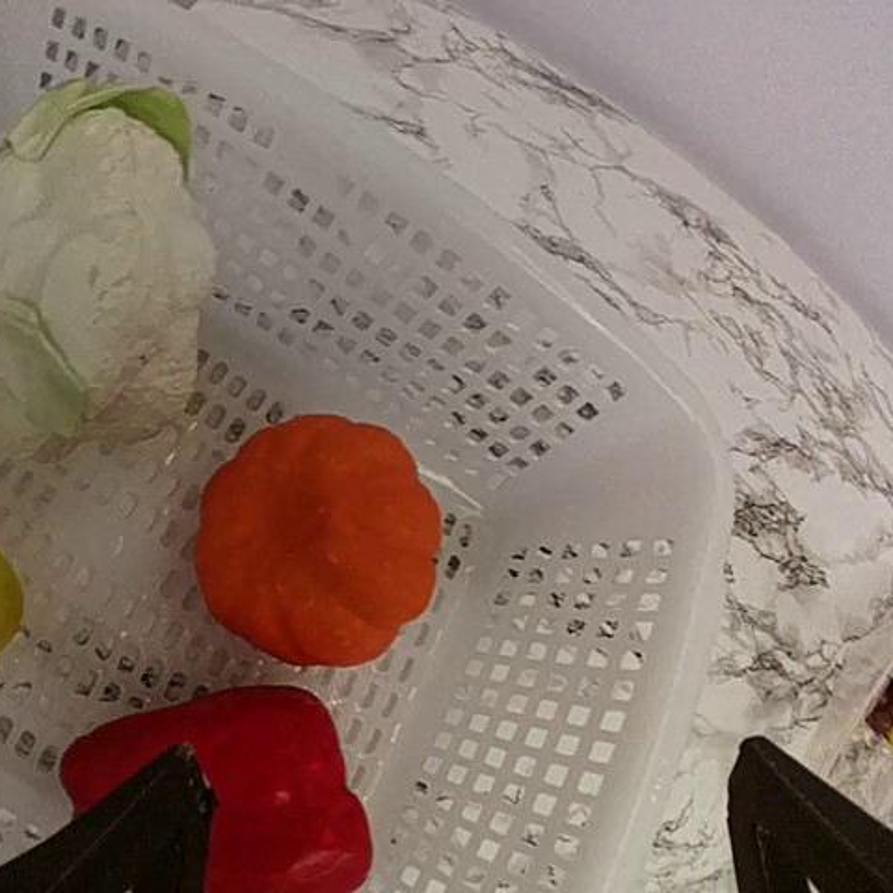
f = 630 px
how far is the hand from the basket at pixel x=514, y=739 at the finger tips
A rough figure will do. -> Approx. 117 mm
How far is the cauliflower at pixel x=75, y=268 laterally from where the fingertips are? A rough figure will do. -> 95 mm to the left
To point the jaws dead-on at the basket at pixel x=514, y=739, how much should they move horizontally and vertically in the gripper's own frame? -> 17 mm to the right, 84 mm down
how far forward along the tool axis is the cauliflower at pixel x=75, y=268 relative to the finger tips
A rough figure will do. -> Approx. 73 mm
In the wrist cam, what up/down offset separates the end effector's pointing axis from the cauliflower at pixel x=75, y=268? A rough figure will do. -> 76 mm up
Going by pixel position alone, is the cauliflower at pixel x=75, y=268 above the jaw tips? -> Yes
